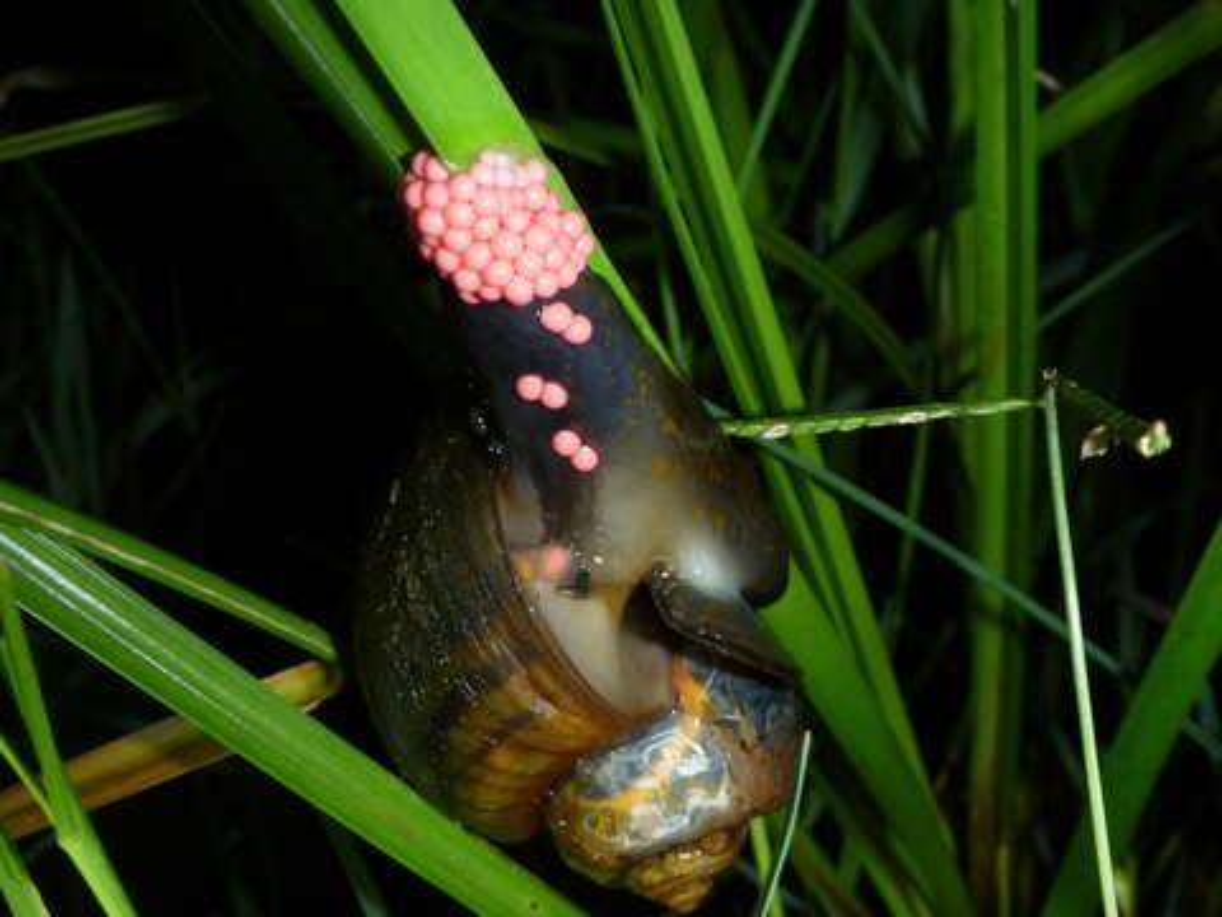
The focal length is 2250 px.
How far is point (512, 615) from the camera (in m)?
0.189
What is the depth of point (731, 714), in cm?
20.6
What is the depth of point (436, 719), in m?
0.197
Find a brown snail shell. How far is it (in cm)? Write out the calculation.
Location: (546, 709)
Edges: (372, 546), (734, 846)
Apparent span = √((734 - 372)² + (846 - 546)²) = 470 px
Physical span ≈ 4.2 cm
Depth = focal length × physical span / apparent span = 2250 × 4.2 / 470 = 20.1 cm
